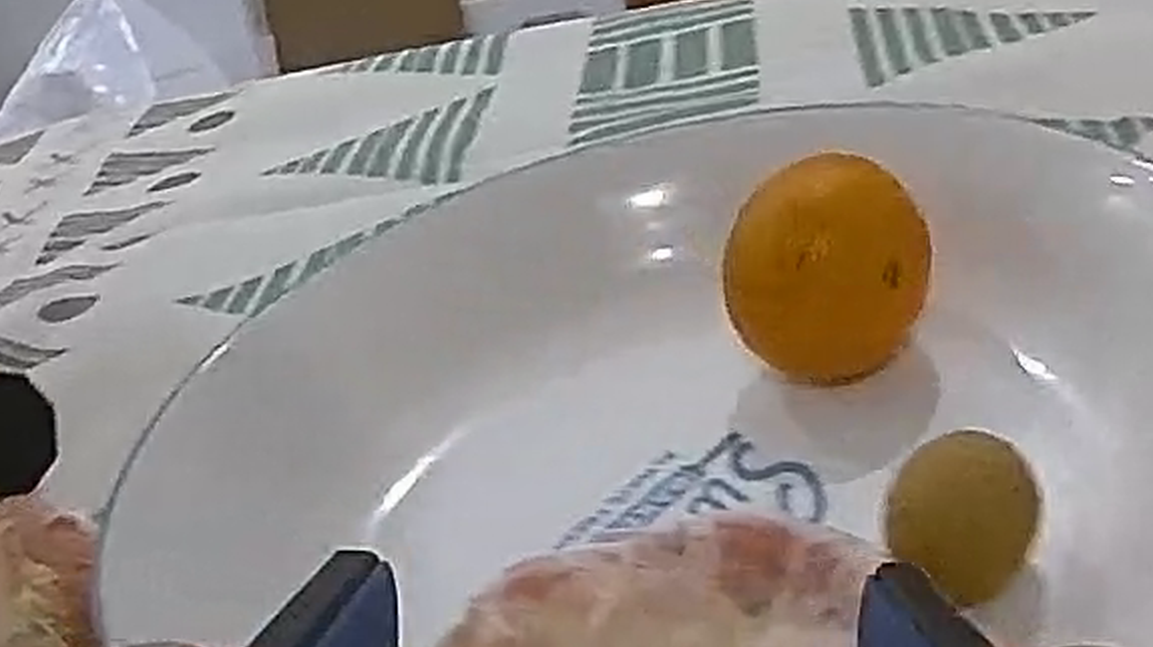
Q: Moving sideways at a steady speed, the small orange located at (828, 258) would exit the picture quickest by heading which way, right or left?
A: right
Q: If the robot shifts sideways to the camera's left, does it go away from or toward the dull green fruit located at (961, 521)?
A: away from
